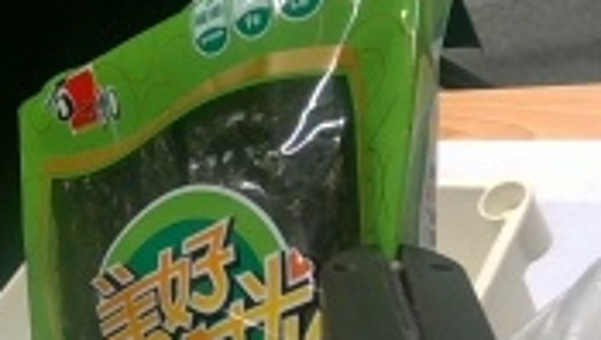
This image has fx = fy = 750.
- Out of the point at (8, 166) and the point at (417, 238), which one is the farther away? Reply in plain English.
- The point at (8, 166) is farther.
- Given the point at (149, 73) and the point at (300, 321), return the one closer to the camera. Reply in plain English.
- The point at (300, 321) sits closer.
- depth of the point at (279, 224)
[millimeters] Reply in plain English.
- I'd estimate 139mm.
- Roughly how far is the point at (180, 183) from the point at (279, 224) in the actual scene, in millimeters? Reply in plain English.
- 32mm or so.
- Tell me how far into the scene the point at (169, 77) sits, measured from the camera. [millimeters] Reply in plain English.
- 166mm or so.
